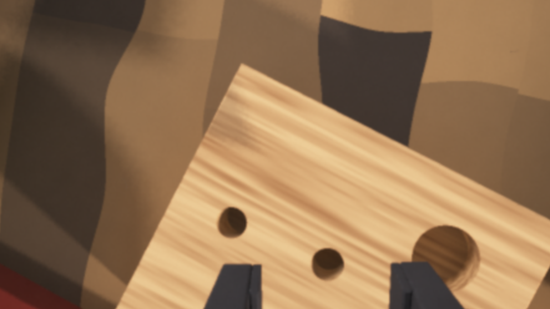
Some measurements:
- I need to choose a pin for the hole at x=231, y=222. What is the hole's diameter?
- 0.010 metres
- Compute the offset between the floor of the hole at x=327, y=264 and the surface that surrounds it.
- 0.017 metres
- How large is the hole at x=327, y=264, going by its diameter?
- 0.011 metres
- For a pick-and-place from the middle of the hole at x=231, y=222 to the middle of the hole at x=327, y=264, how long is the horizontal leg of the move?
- 0.034 metres
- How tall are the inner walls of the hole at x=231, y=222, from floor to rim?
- 0.017 metres
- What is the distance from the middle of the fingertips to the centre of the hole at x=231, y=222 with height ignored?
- 0.035 metres
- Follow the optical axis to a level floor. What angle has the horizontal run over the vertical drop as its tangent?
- 7°
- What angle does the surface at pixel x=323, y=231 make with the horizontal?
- 0°
